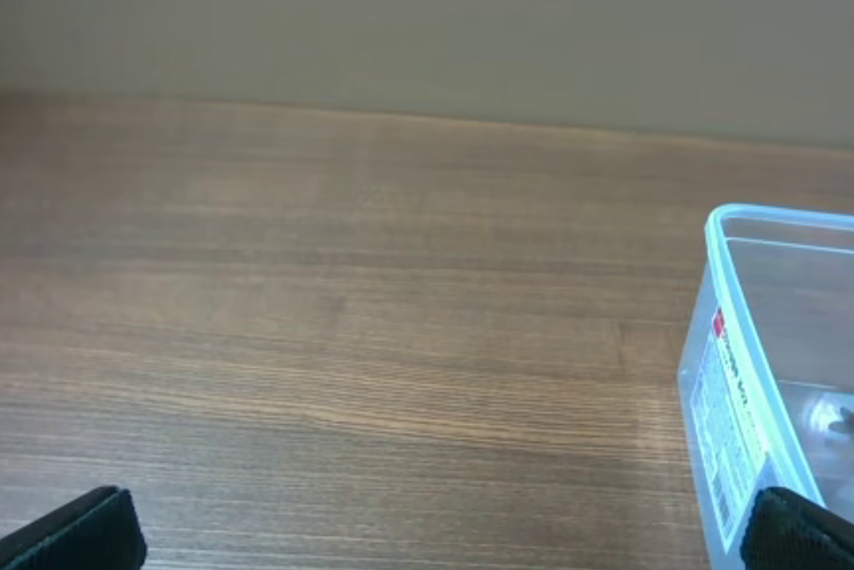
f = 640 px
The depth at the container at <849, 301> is 0.306 m.
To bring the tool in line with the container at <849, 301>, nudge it right.
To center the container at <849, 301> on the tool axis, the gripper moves 0.192 m to the right and 0.067 m down.
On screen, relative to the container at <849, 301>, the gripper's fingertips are lower.
